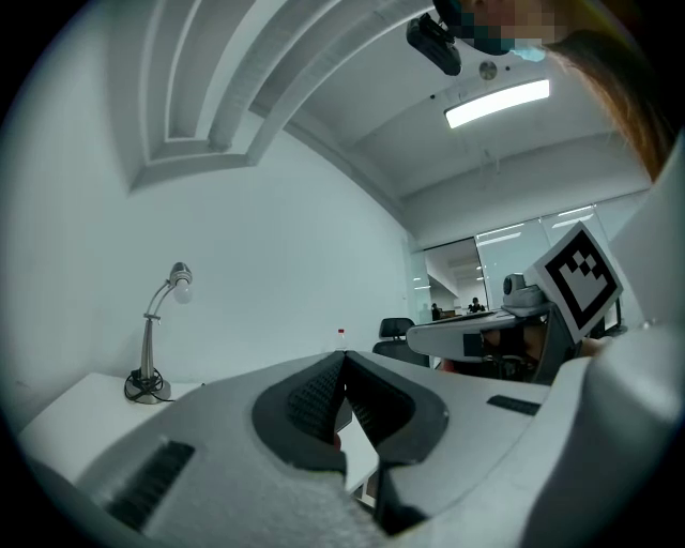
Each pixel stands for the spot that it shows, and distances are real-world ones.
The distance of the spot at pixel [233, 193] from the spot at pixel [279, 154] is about 0.49 metres.
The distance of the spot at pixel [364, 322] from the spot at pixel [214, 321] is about 0.97 metres.
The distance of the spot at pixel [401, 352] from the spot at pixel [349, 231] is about 1.12 metres.
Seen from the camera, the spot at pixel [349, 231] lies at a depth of 1.29 metres.
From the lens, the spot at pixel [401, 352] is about 1.26 metres away.
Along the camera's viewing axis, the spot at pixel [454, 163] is 2.06 metres out.
